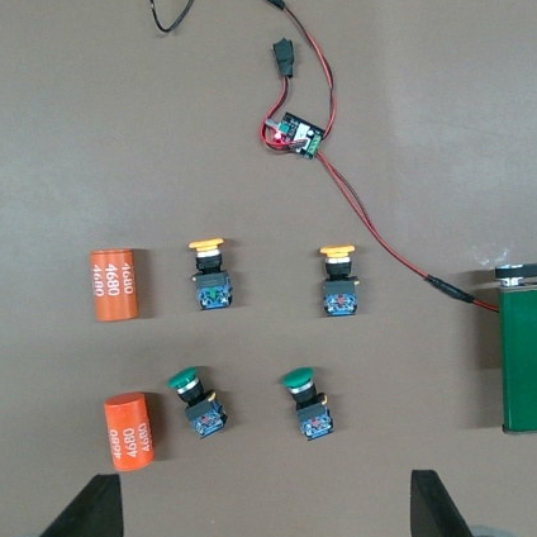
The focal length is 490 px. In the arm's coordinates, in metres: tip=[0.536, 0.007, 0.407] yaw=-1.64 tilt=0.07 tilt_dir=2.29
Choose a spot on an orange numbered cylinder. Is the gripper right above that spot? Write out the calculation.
Orange numbered cylinder: at (112, 266)
Where the gripper would land: (309, 301)
Error right in the image ≈ -0.217 m
Error up in the image ≈ 0.048 m
Image right, in the arm's axes = (cos(yaw), sin(yaw)) = (cos(-1.64), sin(-1.64)) = (-0.069, -0.998)
Image up, in the arm's axes = (-sin(yaw), cos(yaw)) = (0.998, -0.069)
Move = error right · image right + error up · image up = -0.217 · (-0.069, -0.998) + 0.048 · (0.998, -0.069) = (0.063, 0.213) m
New position = tip + move = (0.536, 0.007) + (0.063, 0.213) = (0.599, 0.220) m
Length of the move = √(0.063² + 0.213²) = 0.222 m
Lined up (within 0.02 m)? 0.222 ≥ 0.02, so no
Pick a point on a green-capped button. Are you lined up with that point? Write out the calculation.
Green-capped button: at (298, 378)
Where the gripper would land: (309, 301)
Error right in the image ≈ -0.013 m
Error up in the image ≈ -0.084 m
Image right, in the arm's axes = (cos(yaw), sin(yaw)) = (cos(-1.64), sin(-1.64)) = (-0.069, -0.998)
Image up, in the arm's axes = (-sin(yaw), cos(yaw)) = (0.998, -0.069)
Move = error right · image right + error up · image up = -0.013 · (-0.069, -0.998) + (-0.084) · (0.998, -0.069) = (-0.083, 0.019) m
New position = tip + move = (0.536, 0.007) + (-0.083, 0.019) = (0.453, 0.026) m
Length of the move = √((-0.083)² + 0.019²) = 0.085 m
Lined up (within 0.02 m)? 0.085 ≥ 0.02, so no
